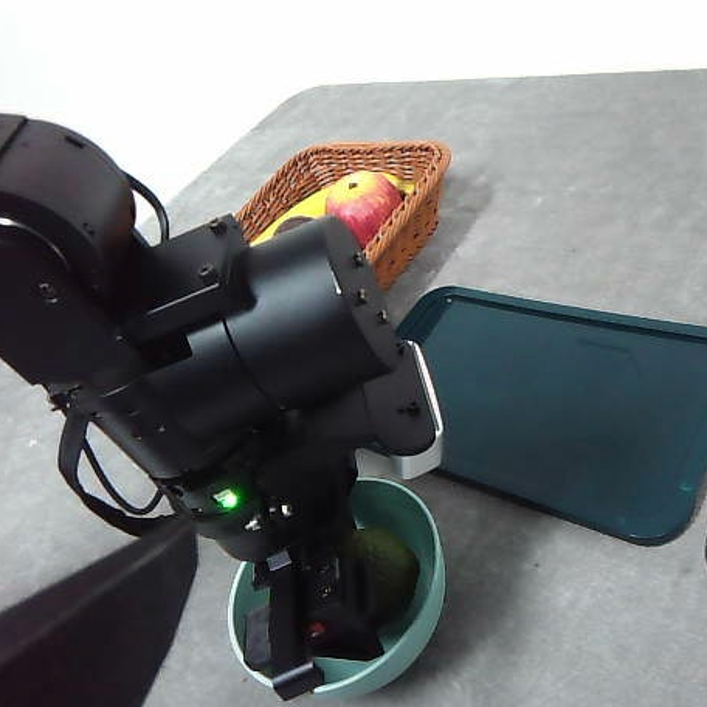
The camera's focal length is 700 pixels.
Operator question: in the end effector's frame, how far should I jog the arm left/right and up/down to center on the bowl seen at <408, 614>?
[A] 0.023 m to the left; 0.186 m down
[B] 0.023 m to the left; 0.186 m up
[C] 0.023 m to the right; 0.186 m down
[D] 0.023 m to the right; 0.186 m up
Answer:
[A] 0.023 m to the left; 0.186 m down
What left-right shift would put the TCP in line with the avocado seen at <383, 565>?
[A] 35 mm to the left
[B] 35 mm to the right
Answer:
[A] 35 mm to the left
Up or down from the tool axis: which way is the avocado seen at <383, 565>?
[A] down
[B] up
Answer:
[A] down
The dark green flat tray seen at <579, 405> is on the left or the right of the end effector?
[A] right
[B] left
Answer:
[A] right
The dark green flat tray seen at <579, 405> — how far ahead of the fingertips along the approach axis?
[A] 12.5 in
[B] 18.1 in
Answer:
[A] 12.5 in
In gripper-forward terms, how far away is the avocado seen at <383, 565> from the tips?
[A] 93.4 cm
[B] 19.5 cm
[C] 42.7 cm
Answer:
[B] 19.5 cm
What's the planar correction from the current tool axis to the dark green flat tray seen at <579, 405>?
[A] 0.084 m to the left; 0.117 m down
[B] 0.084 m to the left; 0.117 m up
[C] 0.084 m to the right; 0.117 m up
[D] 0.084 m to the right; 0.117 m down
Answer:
[D] 0.084 m to the right; 0.117 m down
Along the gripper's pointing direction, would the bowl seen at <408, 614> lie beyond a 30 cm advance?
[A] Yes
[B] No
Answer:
[B] No
